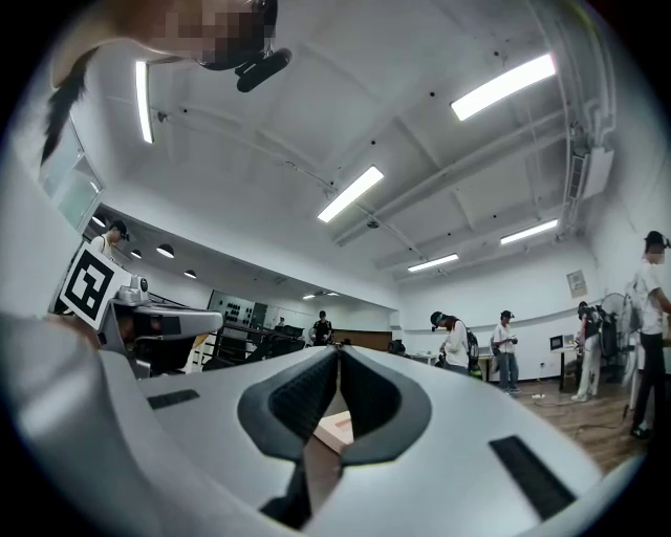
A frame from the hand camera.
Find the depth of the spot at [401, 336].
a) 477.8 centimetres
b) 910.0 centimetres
a)
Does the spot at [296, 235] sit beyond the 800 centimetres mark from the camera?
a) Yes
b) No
b)
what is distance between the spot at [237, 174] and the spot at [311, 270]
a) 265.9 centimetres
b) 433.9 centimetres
a)
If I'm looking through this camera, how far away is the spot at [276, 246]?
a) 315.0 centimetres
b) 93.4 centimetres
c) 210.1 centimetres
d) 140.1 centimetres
a)
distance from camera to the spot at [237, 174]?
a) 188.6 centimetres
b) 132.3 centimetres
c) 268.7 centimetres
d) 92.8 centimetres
c)
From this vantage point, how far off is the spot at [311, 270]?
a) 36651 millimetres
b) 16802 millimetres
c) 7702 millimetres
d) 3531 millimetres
d)
